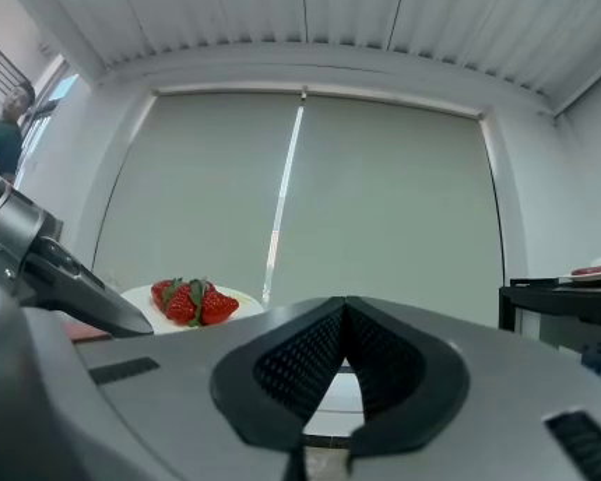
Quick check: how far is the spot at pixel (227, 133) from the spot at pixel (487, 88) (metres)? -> About 2.44 m, straight-line.
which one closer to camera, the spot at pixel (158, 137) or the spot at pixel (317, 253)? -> Going with the spot at pixel (317, 253).
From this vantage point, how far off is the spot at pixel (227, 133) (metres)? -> Somewhere near 1.68 m.
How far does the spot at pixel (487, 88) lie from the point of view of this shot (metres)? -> Approximately 1.12 m.
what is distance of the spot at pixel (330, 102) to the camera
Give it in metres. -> Maybe 1.59 m.
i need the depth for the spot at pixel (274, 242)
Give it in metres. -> Depth: 1.47 m.
